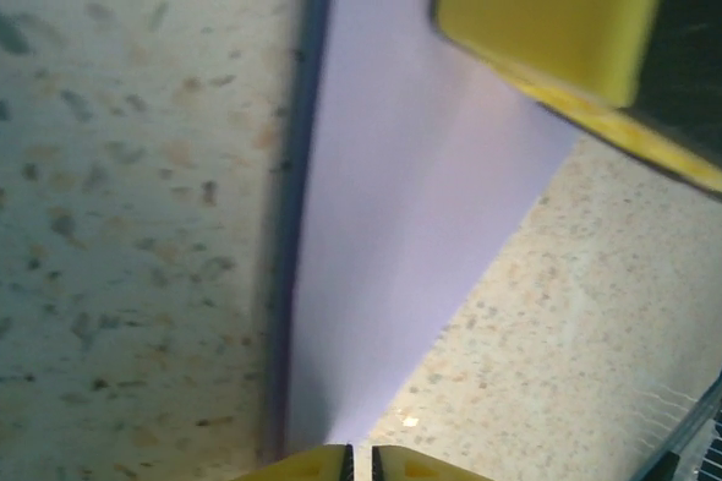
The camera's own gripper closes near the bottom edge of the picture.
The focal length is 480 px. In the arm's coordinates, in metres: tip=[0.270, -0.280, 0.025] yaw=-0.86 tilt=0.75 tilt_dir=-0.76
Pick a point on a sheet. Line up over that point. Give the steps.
Sheet: pixel (411, 207)
Where the gripper would land: (312, 428)
Gap right in the image ≈ 0.028 m
Gap up in the image ≈ 0.045 m
Image right, in the arm's axes = (cos(yaw), sin(yaw)) = (cos(-0.86), sin(-0.86)) = (0.652, -0.758)
Image up, in the arm's axes = (-sin(yaw), cos(yaw)) = (0.758, 0.652)
Move = gap right * image right + gap up * image up = 0.028 * (0.652, -0.758) + 0.045 * (0.758, 0.652) = (0.052, 0.008) m
New position = tip + move = (0.270, -0.280) + (0.052, 0.008) = (0.322, -0.272) m
Distance to move = sqrt(0.052^2 + 0.008^2) = 0.053 m
Lined up already (within 0.02 m)? 0.053 >= 0.02, so no
